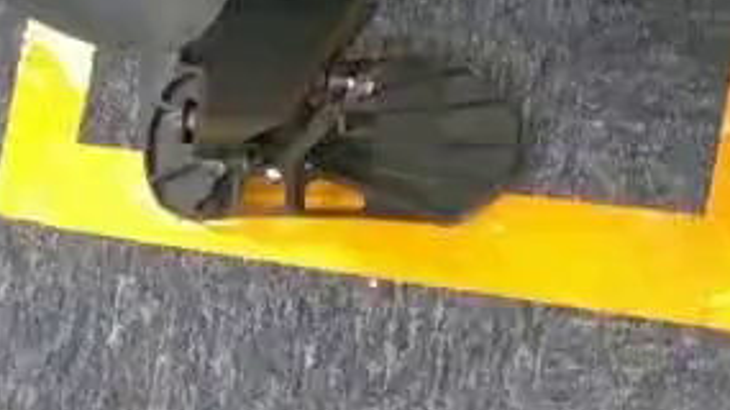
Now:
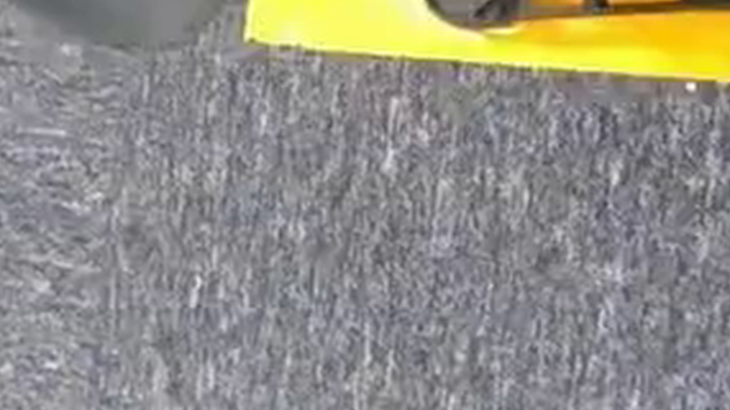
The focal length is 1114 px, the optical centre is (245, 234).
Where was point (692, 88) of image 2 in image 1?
[374, 285]
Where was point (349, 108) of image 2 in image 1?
[81, 284]
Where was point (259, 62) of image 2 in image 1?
[2, 235]
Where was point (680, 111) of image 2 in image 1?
[363, 304]
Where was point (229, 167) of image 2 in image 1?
out of view
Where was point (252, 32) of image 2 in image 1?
out of view
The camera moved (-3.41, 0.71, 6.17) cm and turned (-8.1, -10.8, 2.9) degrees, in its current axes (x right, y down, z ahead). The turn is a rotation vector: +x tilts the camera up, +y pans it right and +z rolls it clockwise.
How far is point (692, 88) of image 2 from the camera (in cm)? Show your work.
Match in image 1: (374, 285)
Lens distortion: small
With the camera's turn undone = (374, 285) rotated by (8.1, 10.8, -2.9) degrees = (594, 113)
Parallax in x = 594 − 692 = -98 px
Pixels from centre = 594 − 245 = 349 px
Depth = (focal length × move right − pixels from centre × move ahead) ÷ parallax = (1114 × (-3.41) − 349 × 6.17) ÷ (-98) = (-3798.74 − 2153.33) ÷ (-98) = -5952.07 ÷ (-98) = 60.7 cm
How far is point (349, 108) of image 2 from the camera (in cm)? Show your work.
Match in image 1: (81, 284)
Lens distortion: small
With the camera's turn undone = (81, 284) rotated by (8.1, 10.8, -2.9) degrees = (291, 129)
Parallax in x = 291 − 349 = -58 px
Pixels from centre = 291 − 245 = 46 px
Depth = (focal length × move right − pixels from centre × move ahead) ÷ parallax = (1114 × (-3.41) − 46 × 6.17) ÷ (-58) = (-3798.74 − 283.82) ÷ (-58) = -4082.56 ÷ (-58) = 70.4 cm
